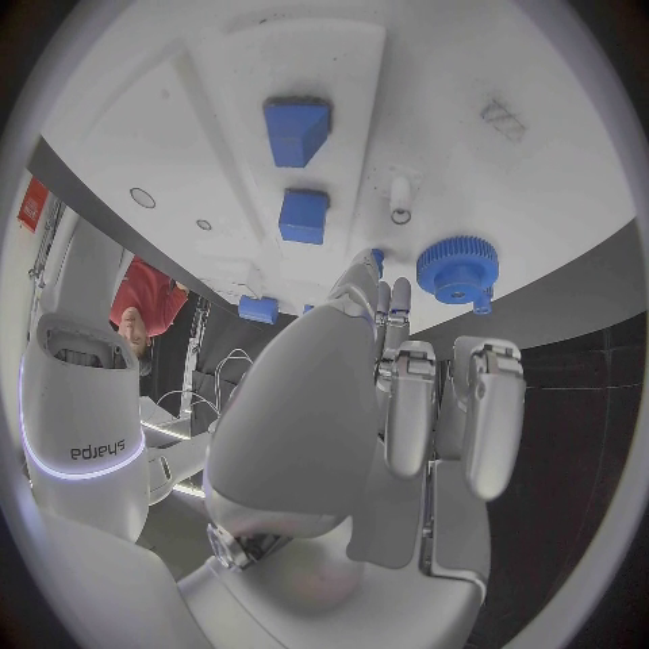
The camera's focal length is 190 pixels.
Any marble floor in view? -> No
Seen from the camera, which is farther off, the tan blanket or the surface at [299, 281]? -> Can't see any tan blanket
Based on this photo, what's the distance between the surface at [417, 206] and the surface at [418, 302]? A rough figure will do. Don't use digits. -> Twelve centimetres
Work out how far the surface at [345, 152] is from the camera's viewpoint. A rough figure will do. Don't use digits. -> Six centimetres
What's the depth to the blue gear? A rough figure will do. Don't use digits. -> Ten centimetres
